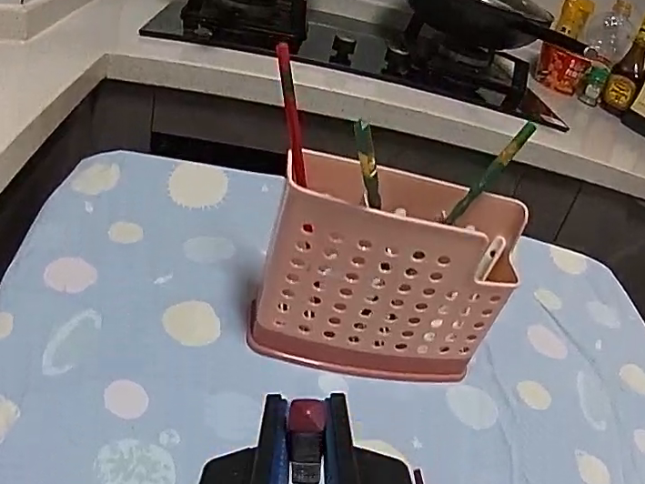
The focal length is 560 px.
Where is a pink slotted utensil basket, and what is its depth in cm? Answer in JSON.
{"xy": [361, 291], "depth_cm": 38.6}
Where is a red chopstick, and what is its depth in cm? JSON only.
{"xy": [286, 74], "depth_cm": 36.3}
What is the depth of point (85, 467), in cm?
30.6
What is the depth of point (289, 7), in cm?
99.6
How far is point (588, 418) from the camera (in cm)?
44.3
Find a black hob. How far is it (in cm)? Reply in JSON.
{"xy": [215, 15], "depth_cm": 92.2}
